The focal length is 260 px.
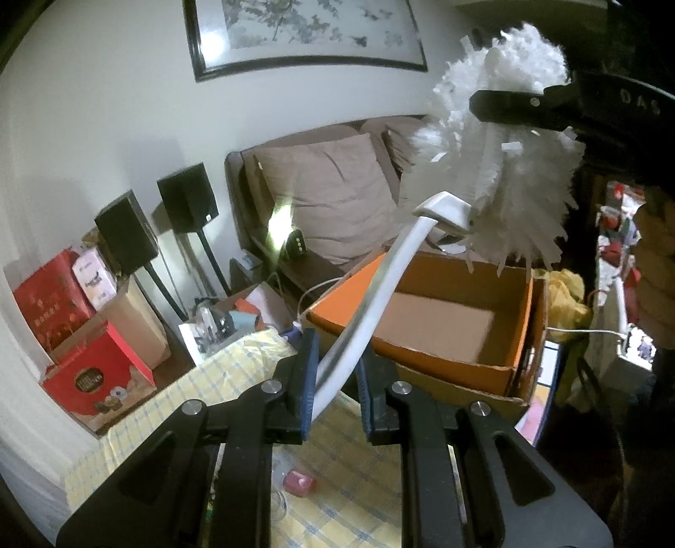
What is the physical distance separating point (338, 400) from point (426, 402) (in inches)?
11.45

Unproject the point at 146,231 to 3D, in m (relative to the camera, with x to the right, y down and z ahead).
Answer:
(-0.581, -0.133, 0.633)

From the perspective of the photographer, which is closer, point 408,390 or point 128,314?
point 408,390

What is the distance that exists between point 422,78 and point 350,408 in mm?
2212

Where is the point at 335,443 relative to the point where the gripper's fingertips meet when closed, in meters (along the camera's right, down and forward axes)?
(-0.001, 0.172, 0.141)

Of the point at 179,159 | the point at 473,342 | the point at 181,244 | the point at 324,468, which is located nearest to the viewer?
the point at 324,468

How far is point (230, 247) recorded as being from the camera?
3.652 ft

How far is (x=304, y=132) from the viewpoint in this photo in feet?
3.393

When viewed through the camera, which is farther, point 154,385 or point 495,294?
point 154,385

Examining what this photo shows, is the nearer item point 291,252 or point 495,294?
point 495,294

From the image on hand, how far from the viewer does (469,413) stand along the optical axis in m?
0.062

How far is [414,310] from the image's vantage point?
0.490 meters

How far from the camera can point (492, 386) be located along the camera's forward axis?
8.50 inches

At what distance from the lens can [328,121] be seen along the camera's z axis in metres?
1.204

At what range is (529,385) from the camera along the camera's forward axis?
206mm

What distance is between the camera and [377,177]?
109.3 centimetres

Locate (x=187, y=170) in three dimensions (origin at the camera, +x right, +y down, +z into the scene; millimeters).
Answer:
(-503, -356, 727)

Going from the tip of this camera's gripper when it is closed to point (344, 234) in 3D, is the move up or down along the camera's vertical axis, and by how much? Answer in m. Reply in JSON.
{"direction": "up", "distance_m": 0.186}

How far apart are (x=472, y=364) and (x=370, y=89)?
1629 millimetres

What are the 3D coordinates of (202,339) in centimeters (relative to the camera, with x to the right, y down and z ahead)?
(-39.3, 18.9, 67.9)

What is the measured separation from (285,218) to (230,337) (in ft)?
1.222

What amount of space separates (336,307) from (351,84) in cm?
138.6

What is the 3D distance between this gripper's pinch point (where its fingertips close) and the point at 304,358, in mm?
39

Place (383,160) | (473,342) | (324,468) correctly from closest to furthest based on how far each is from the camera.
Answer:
(324,468)
(473,342)
(383,160)

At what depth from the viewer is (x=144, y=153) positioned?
0.742 meters

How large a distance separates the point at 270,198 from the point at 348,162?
360 mm

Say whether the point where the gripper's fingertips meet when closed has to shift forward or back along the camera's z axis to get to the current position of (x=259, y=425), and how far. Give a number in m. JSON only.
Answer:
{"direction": "back", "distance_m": 0.071}
